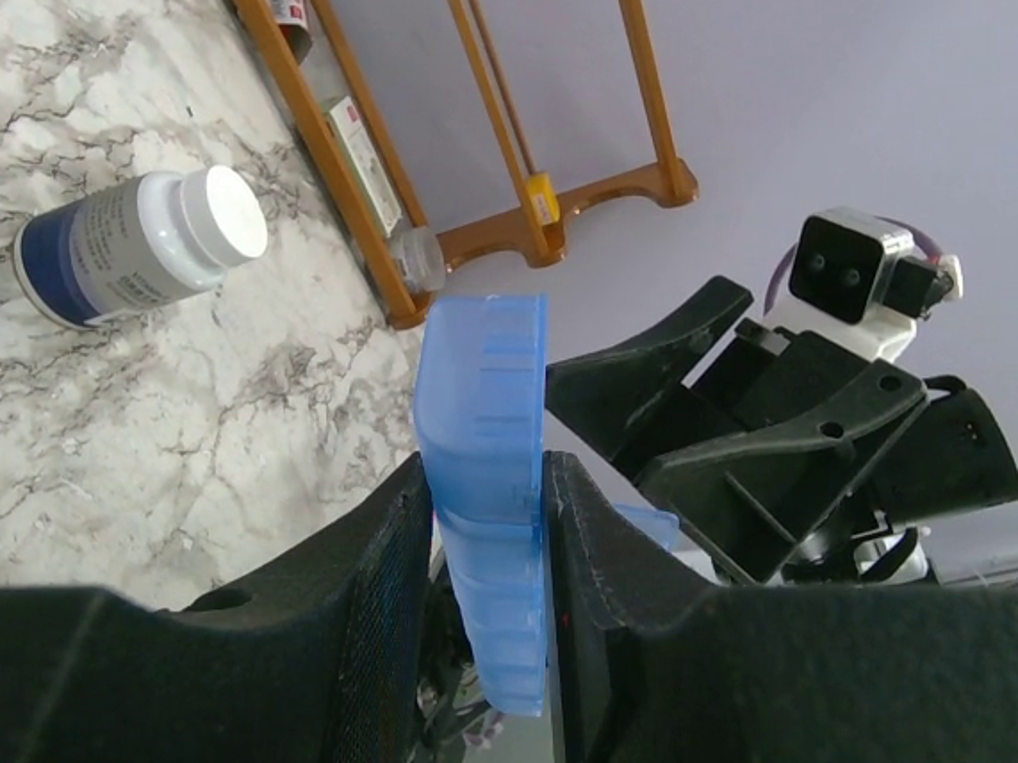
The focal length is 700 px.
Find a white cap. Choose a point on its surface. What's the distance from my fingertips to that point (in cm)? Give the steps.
Where the fingertips would meet: pixel (487, 467), depth ≈ 14.9 cm
White cap: pixel (220, 202), depth ≈ 26.8 cm
Ahead = object depth − fingertip depth = 26.8 − 14.9 = 11.9 cm
Right of the fingertips ≈ -10.9 cm
Down from the fingertips ≈ -8.7 cm
Total distance = √(ahead² + right² + down²) = √(11.9² + (-10.9)² + (-8.7)²) = 18.3 cm
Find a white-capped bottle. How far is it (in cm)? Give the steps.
Location: (152, 241)
Edges: (23, 285), (257, 204)
Apparent span = √((257 − 23)² + (285 − 204)²) = 248 px
Actual span ≈ 9.5 cm
Distance from the camera = focal length × actual span / apparent span = 700 × 9.5 / 248 = 26.8 cm
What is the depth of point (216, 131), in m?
0.449
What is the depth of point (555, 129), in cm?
75.8
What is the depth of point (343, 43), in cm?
66.8
